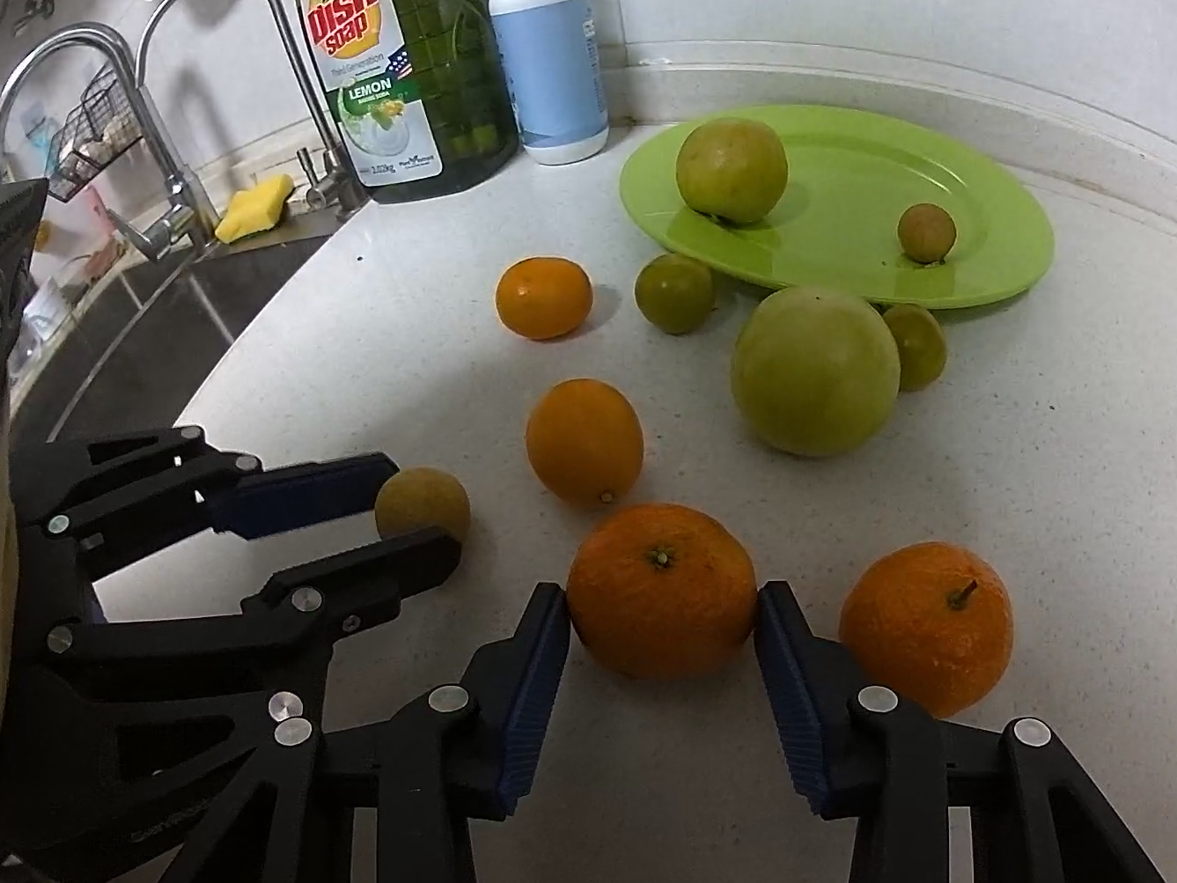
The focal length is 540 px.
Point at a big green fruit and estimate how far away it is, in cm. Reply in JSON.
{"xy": [817, 355], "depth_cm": 13.3}
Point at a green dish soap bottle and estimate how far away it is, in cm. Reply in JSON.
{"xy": [411, 72], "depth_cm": 23.5}
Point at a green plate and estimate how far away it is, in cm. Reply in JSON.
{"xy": [861, 167], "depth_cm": 26.6}
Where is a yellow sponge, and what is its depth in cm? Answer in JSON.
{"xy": [254, 211], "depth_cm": 37.9}
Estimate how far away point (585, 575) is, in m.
0.110
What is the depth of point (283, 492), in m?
0.121
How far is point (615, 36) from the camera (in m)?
0.306
